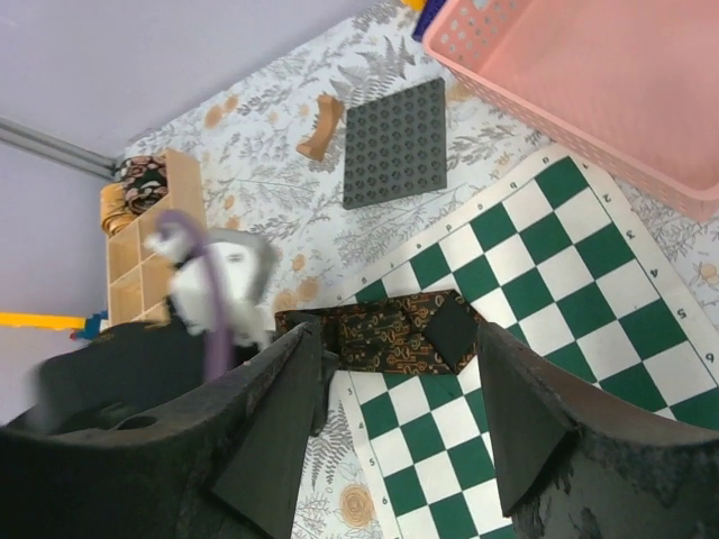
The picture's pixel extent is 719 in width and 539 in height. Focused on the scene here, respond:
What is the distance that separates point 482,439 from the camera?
16.45 inches

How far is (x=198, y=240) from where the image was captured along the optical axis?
303 mm

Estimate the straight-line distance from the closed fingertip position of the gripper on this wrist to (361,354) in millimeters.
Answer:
363

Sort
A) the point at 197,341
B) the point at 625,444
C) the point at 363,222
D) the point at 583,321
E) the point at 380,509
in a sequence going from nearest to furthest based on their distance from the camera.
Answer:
1. the point at 625,444
2. the point at 197,341
3. the point at 583,321
4. the point at 380,509
5. the point at 363,222

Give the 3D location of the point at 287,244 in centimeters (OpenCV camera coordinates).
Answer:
(-8.9, -3.1, 61.5)

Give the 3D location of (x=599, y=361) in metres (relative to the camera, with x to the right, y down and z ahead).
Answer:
(0.194, 0.074, 0.376)

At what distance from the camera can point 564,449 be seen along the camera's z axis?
0.230 ft

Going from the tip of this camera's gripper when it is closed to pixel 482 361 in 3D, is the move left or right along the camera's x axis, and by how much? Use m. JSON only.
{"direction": "right", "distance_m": 0.025}

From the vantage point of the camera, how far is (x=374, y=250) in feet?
1.75

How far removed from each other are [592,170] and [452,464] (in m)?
0.29

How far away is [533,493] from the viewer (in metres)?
0.09

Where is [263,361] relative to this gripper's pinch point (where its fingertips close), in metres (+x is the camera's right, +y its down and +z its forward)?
(-0.033, 0.001, -0.037)

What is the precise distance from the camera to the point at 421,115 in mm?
525

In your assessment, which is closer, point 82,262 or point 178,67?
point 178,67

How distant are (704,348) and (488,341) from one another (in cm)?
30.1

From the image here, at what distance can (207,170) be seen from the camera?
747mm

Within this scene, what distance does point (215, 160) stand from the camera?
743mm

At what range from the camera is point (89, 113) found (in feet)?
2.70

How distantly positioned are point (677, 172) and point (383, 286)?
28.9 centimetres

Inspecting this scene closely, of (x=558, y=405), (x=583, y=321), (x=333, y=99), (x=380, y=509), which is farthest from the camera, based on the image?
(x=333, y=99)

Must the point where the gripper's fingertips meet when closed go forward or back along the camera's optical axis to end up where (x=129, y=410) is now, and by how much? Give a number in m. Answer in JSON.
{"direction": "forward", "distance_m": 0.060}

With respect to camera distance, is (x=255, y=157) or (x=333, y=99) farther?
(x=255, y=157)

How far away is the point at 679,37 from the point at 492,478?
1.346ft

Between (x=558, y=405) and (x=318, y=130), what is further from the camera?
(x=318, y=130)

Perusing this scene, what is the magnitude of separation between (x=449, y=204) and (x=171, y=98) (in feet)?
1.75

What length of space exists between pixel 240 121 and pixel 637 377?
613 mm

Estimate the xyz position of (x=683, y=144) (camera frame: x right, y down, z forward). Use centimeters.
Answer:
(26.3, -10.2, 37.2)
